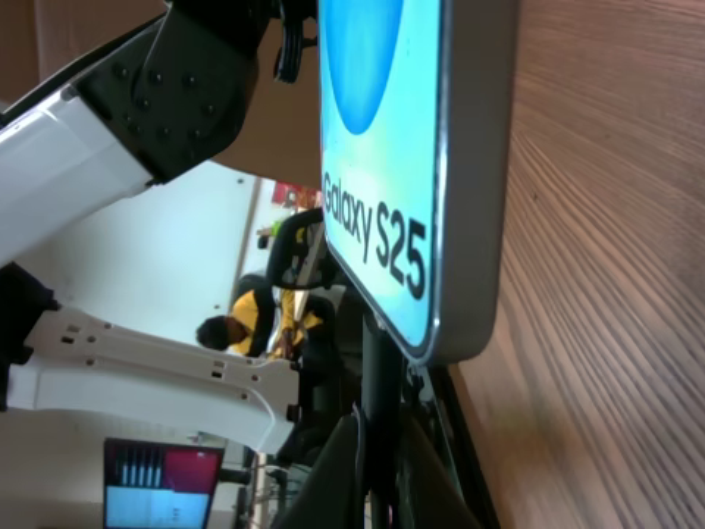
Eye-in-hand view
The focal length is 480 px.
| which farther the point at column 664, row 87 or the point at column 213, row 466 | point at column 213, row 466 |
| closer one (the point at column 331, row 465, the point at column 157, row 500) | point at column 331, row 465 |
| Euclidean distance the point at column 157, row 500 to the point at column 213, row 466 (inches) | 8.9 |
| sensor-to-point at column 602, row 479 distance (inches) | 10.8 |
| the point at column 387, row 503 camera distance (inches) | 3.5 |
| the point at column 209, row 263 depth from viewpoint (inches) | 102.6 |
